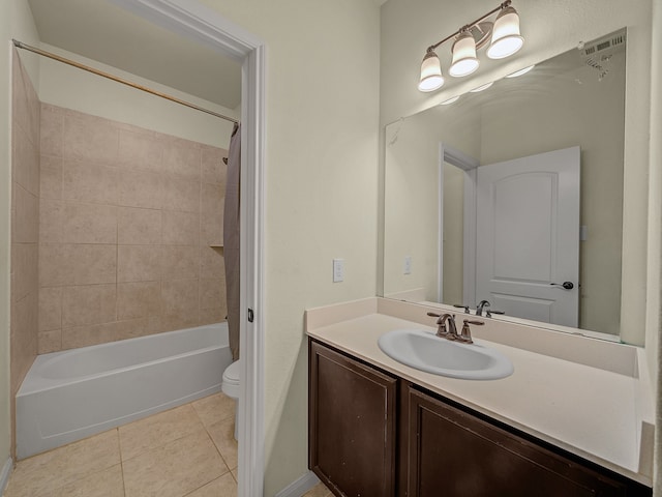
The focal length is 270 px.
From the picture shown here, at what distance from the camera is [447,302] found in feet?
4.51

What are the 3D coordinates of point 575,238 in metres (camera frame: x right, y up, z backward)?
(0.90, 0.04, -0.99)

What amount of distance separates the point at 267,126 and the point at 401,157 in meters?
0.82

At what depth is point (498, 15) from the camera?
3.63 feet

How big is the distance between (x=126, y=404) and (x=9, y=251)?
1149mm

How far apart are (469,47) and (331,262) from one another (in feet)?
3.80

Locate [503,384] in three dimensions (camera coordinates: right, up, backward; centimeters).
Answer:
(51, -40, -80)

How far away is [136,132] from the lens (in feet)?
7.68

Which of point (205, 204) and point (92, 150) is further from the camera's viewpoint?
point (205, 204)

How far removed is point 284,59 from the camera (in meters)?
1.23

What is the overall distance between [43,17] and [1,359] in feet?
6.79

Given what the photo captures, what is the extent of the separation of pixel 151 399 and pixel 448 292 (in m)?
2.11

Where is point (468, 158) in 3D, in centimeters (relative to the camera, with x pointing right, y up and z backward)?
(67, 44, -131)

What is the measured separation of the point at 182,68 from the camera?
224cm

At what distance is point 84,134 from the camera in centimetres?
210

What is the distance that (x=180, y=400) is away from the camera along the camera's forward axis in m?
2.02

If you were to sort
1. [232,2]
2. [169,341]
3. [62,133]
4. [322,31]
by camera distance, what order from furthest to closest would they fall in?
[169,341], [62,133], [322,31], [232,2]

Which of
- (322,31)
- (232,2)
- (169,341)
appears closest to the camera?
(232,2)

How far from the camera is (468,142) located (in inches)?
51.6

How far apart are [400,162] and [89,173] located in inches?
93.8

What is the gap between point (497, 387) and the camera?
779 millimetres

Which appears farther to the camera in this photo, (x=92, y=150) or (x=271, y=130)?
(x=92, y=150)

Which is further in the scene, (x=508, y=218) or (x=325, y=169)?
(x=325, y=169)
